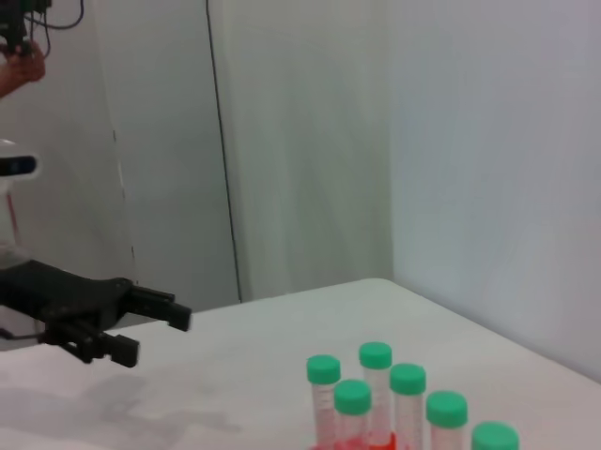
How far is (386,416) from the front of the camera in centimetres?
37.9

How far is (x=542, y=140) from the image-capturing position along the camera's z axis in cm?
57.7

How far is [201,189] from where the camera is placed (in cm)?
188.0

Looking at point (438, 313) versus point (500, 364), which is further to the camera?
point (438, 313)

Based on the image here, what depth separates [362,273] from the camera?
1.110 metres

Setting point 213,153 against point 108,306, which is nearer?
point 108,306

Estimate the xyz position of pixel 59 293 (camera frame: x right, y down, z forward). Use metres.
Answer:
(-0.204, 0.056, 0.473)

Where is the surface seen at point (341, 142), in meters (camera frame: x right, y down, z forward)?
(0.069, -0.169, 1.131)

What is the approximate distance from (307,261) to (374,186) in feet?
1.246

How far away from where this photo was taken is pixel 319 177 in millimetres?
1234

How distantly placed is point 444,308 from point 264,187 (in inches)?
34.26

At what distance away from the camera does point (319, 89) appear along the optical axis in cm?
118.7

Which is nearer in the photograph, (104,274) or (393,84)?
(393,84)

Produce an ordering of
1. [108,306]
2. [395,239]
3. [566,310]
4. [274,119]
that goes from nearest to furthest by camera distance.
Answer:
[108,306], [566,310], [395,239], [274,119]

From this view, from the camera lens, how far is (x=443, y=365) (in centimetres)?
62.1

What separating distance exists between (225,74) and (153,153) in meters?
0.356

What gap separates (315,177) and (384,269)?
0.319 meters

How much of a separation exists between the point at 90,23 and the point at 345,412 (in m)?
1.665

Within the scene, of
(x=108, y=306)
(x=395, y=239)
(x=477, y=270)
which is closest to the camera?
(x=108, y=306)

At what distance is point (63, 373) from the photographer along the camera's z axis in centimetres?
65.5

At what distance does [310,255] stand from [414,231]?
531 millimetres

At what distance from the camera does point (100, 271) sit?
6.109ft

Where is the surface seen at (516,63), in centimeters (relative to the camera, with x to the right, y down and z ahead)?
(21.6, -16.8, 59.0)
